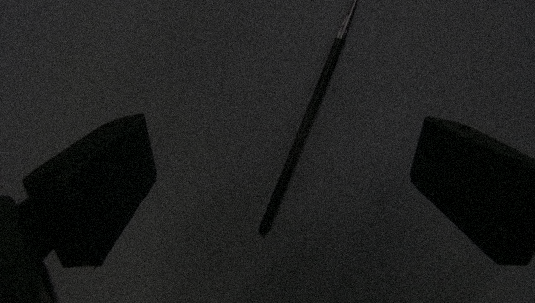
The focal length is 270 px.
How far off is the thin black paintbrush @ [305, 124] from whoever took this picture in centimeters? 15.2 cm.
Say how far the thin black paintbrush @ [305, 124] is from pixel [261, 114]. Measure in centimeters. 2.5 cm.
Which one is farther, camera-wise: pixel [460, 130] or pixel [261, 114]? Pixel [261, 114].
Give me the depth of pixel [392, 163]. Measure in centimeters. 14.6 cm.
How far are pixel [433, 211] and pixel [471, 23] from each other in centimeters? 10.3 cm.
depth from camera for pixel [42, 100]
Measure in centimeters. 17.1 cm.
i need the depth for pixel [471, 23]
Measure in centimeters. 14.6 cm.
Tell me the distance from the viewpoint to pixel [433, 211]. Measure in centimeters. 14.2 cm.
